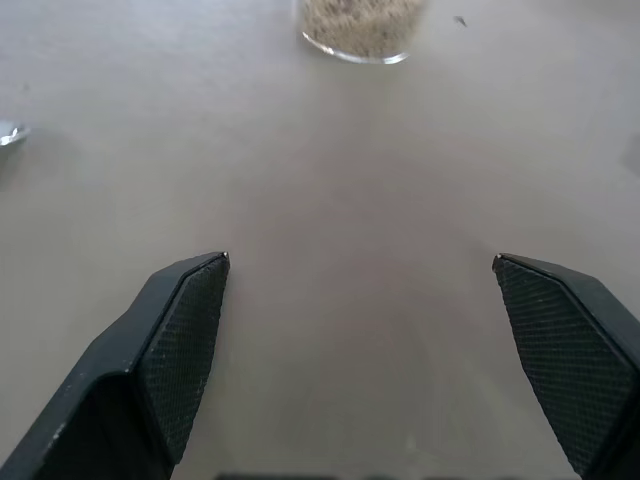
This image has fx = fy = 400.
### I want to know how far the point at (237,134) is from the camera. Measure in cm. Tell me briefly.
The depth is 13.2 centimeters.

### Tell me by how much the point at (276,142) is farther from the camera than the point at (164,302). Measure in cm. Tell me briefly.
I'd say 6.4 centimeters.

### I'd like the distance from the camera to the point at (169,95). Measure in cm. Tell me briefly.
It's 13.7 centimeters away.

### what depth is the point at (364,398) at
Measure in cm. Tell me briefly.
I'd estimate 8.6 centimeters.

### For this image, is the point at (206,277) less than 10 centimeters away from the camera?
Yes.

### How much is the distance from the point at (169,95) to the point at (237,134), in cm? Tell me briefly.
They're about 3.0 centimeters apart.

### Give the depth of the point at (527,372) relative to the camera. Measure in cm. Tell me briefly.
8.6 centimeters, roughly.

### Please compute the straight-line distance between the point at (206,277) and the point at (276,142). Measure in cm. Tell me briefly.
Close to 6.5 centimeters.

